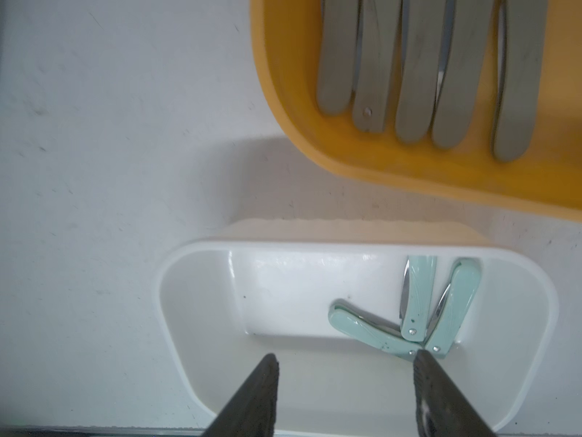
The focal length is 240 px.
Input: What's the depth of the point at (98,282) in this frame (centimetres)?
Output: 26.5 centimetres
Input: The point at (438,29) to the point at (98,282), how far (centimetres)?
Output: 34.2 centimetres
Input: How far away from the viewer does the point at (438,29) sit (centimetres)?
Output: 13.4 centimetres
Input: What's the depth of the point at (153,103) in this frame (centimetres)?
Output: 19.2 centimetres
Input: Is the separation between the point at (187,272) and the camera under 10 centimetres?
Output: nope
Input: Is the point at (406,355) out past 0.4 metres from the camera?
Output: nope
